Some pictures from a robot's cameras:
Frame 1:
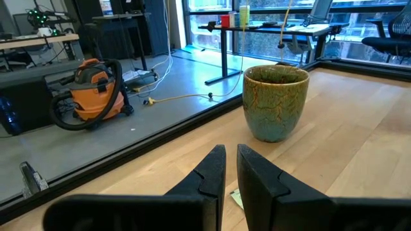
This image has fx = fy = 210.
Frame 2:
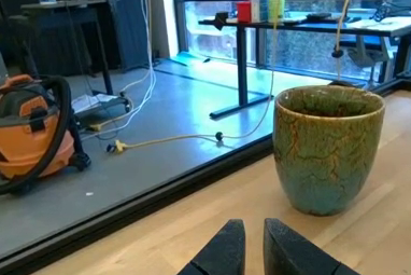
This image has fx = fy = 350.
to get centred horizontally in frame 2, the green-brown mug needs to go left.
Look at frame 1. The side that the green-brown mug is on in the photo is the right.
